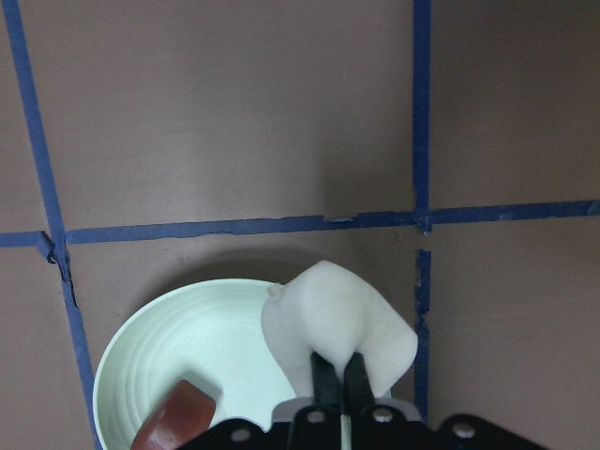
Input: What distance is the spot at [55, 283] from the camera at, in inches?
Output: 11.7 inches
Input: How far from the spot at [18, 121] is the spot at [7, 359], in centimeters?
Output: 17.2 centimeters
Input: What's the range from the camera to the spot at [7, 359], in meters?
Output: 0.315 meters
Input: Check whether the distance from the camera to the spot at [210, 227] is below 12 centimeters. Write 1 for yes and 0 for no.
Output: 0
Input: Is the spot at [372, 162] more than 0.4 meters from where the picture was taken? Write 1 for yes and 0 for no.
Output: 0
